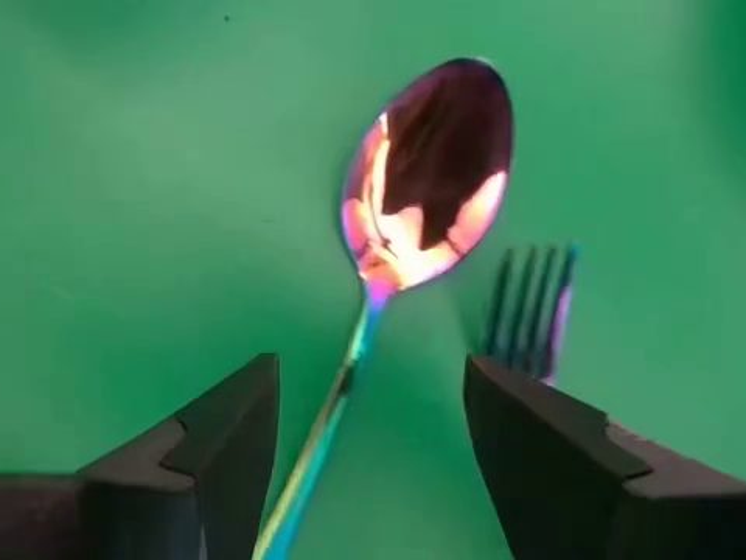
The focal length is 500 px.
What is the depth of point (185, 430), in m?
0.069
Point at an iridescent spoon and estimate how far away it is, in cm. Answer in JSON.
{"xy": [425, 185], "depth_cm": 13.9}
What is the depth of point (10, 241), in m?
0.134
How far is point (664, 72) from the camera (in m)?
0.159
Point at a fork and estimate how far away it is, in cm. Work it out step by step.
Pixel: (526, 329)
Edges: (491, 301), (566, 315)
Span in pixels = √((566 - 491)² + (315 - 301)²) = 76 px
True span ≈ 2.3 cm
Depth = focal length · true span / span in pixels = 500 · 2.3 / 76 = 15.1 cm
